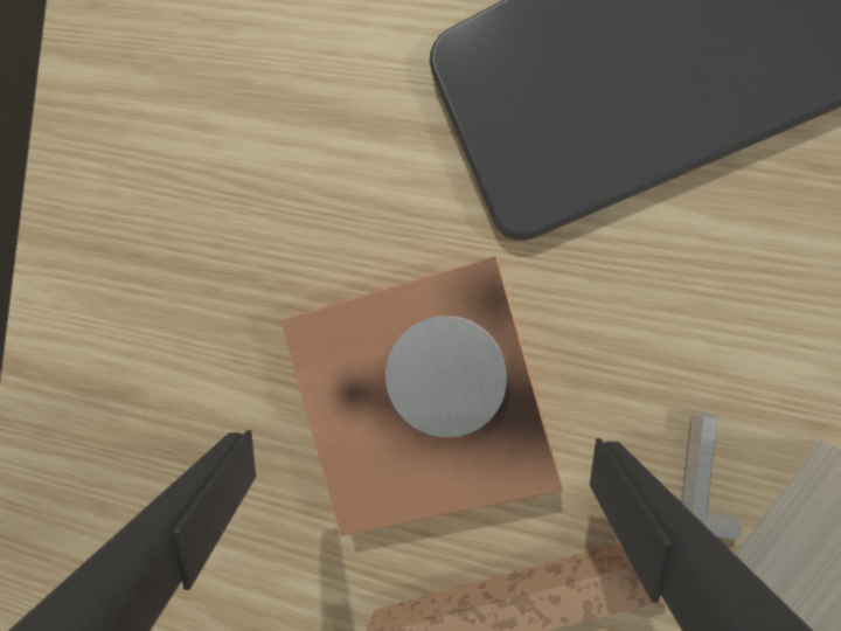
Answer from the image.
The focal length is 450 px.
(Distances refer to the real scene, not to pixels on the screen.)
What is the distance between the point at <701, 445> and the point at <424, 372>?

approximately 92 millimetres

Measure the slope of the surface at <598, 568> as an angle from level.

approximately 90°

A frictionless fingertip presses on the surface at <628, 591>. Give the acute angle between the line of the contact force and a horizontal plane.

approximately 90°

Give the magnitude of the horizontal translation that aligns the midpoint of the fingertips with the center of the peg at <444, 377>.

approximately 17 millimetres

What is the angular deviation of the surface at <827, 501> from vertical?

approximately 0°

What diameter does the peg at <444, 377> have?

approximately 38 millimetres

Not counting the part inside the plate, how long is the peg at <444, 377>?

approximately 7 millimetres

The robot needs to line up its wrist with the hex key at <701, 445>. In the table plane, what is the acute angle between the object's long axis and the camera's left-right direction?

approximately 86°

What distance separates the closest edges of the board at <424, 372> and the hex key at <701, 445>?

approximately 40 millimetres

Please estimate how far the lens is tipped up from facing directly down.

approximately 10°

